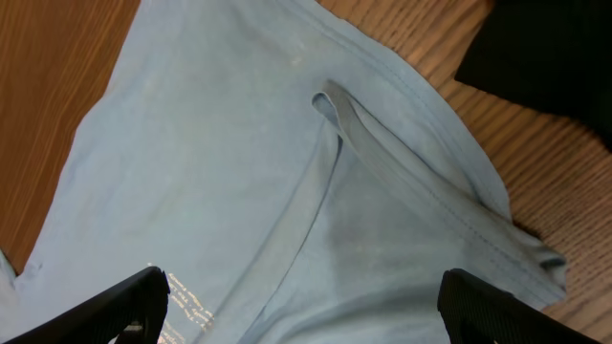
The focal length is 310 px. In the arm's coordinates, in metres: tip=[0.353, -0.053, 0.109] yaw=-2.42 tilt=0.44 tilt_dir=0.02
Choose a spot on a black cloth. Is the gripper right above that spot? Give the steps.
Black cloth: pixel (538, 56)
Where the gripper would land: (364, 198)
Error right in the image ≈ 0.086 m
Error up in the image ≈ 0.083 m
Image right, in the arm's axes = (cos(yaw), sin(yaw)) = (cos(-2.42), sin(-2.42)) = (-0.751, -0.661)
Image up, in the arm's axes = (-sin(yaw), cos(yaw)) = (0.661, -0.751)
Move = error right · image right + error up · image up = 0.086 · (-0.751, -0.661) + 0.083 · (0.661, -0.751) = (-0.010, -0.119) m
Goal = tip + move = (0.353, -0.053) + (-0.010, -0.119) = (0.343, -0.172) m
Length of the move = √((-0.010)² + (-0.119)²) = 0.119 m
Lined up (within 0.02 m)? 0.119 ≥ 0.02, so no
